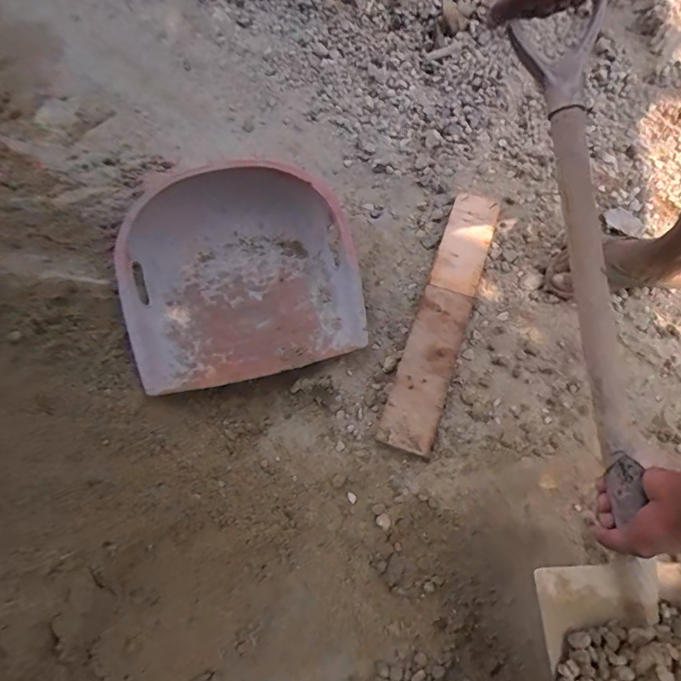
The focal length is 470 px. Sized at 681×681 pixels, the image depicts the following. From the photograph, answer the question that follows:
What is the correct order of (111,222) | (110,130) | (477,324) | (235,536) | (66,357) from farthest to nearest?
(110,130) > (111,222) > (477,324) > (66,357) > (235,536)

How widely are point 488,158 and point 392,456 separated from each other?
0.652 meters

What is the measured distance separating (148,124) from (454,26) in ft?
2.496

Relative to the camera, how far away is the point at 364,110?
1.083 m

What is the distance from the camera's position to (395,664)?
25.85 inches

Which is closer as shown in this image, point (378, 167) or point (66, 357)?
point (66, 357)

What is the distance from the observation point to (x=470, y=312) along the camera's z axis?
857mm

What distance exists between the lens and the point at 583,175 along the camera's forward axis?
552 mm

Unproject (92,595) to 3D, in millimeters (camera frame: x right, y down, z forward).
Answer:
(-317, 326, 602)

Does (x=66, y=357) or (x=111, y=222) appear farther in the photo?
(x=111, y=222)

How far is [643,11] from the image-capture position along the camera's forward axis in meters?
0.902

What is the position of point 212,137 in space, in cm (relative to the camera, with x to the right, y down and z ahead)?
(-30.1, -48.0, 111.0)

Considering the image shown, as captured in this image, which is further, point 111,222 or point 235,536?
point 111,222

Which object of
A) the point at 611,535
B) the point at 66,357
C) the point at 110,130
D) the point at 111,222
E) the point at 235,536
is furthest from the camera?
the point at 110,130

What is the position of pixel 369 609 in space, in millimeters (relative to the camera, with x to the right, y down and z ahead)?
(42, 395, 692)

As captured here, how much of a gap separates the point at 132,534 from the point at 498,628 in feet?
1.744

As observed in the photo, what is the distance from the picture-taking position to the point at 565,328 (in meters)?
0.831

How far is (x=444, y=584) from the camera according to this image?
0.693 meters

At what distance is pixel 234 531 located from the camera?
705 mm

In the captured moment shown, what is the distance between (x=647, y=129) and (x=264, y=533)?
1026mm

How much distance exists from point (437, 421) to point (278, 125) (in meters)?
0.777

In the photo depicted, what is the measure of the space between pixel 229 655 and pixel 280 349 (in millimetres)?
466

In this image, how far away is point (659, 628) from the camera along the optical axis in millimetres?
520
